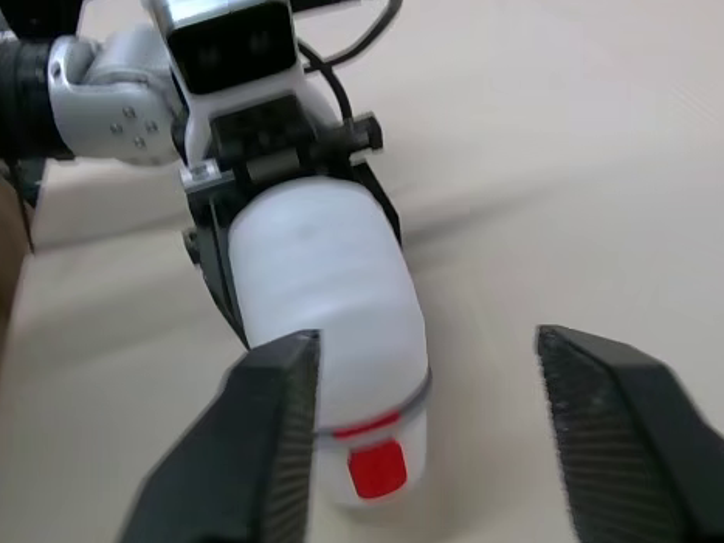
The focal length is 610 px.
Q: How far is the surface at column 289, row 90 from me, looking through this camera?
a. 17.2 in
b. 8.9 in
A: b
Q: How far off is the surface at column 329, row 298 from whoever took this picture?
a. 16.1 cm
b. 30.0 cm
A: a
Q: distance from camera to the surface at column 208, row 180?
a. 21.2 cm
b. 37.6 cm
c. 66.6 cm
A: a
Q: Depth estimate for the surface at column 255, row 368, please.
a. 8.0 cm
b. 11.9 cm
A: a
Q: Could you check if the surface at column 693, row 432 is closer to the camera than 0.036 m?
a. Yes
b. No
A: b
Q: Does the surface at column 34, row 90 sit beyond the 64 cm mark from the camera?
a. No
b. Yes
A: a
